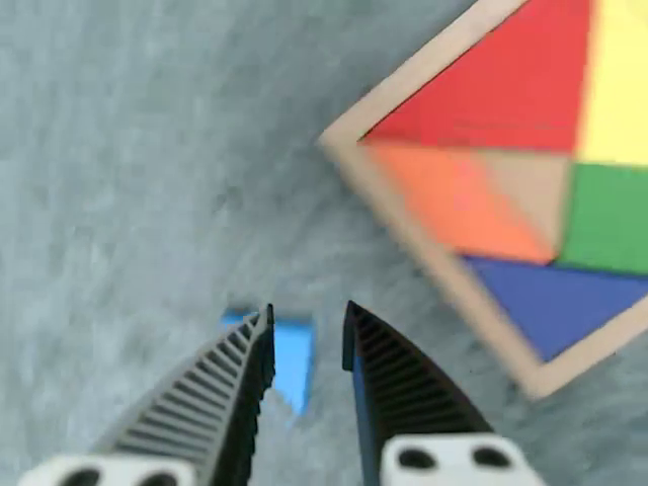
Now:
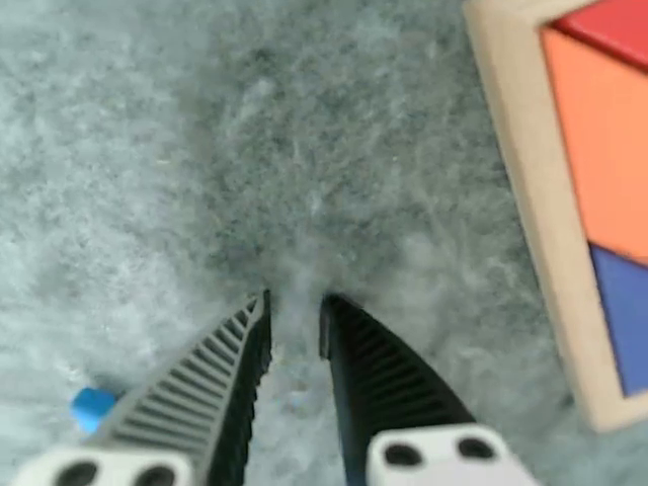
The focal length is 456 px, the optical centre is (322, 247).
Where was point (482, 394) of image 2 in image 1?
hidden
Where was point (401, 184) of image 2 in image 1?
[310, 244]
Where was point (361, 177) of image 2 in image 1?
[285, 246]
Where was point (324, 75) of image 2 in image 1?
[246, 196]
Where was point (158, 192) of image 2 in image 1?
[173, 286]
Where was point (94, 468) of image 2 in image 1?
on the gripper
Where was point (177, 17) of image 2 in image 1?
[164, 189]
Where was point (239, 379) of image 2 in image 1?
on the gripper
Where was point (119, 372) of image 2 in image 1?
hidden
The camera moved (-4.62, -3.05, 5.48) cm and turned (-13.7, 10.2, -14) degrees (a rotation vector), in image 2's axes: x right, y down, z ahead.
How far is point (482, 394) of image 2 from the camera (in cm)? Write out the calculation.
Same point in image 1: hidden, so can't triangulate
Estimated depth ≈ 12.7 cm
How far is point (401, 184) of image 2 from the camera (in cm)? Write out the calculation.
Same point in image 1: (310, 244)
Lens distortion: small
Without the rotation = (310, 244) rotated by (13.7, -10.2, 14) degrees = (241, 119)
Disparity in x = 241 − 401 = -160 px
Pixels from centre = 241 − 322 = -81 px
Depth = (focal length × move right − pixels from centre × move ahead) / disparity = (456 × (-4.62) − (-81) × 5.48) / (-160) = (-2106.72 − (-443.88)) / (-160) = -1662.84 / (-160) = 10.4 cm
